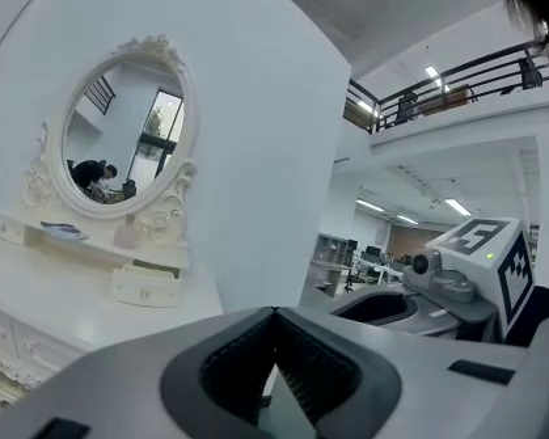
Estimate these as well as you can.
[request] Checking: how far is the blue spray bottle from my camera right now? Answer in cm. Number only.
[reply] no blue spray bottle in this image
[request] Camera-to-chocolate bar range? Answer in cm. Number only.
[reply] no chocolate bar in view
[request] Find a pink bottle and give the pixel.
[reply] (130, 232)
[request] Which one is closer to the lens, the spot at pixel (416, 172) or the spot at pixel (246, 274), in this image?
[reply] spot at pixel (246, 274)
